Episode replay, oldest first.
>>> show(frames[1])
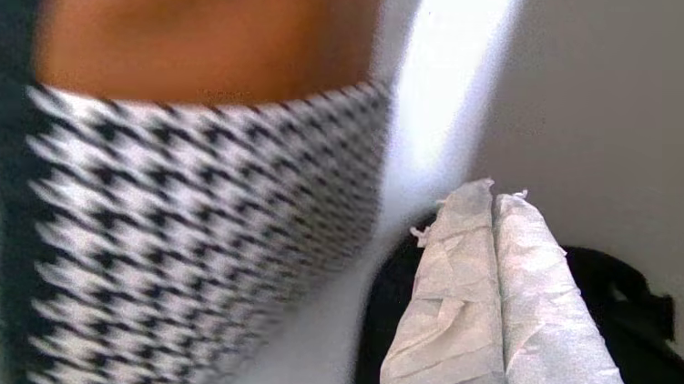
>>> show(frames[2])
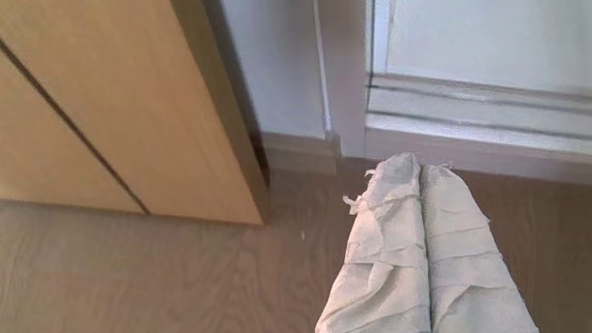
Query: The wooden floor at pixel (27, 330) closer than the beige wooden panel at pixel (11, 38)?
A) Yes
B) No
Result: B
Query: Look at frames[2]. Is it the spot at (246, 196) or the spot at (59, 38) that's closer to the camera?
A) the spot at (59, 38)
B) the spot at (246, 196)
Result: A
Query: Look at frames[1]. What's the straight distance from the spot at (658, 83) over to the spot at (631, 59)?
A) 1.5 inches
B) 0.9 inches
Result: A
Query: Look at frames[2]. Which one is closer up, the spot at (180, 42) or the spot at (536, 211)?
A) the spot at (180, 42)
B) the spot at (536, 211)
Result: A
